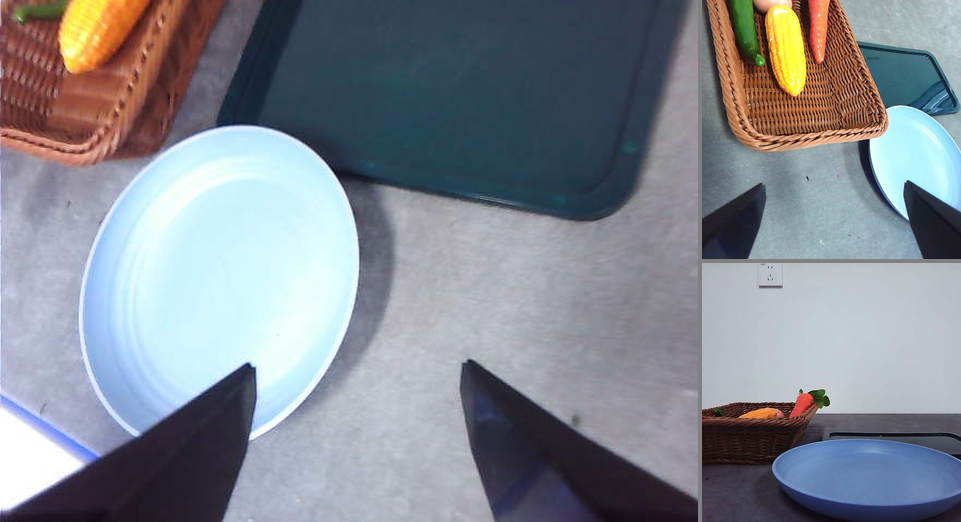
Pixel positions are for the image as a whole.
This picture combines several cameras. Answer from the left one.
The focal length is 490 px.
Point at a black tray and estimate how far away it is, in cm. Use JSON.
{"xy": [469, 98], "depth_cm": 28.4}
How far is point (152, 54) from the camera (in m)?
0.310
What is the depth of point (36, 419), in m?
0.349
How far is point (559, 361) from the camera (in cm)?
23.4
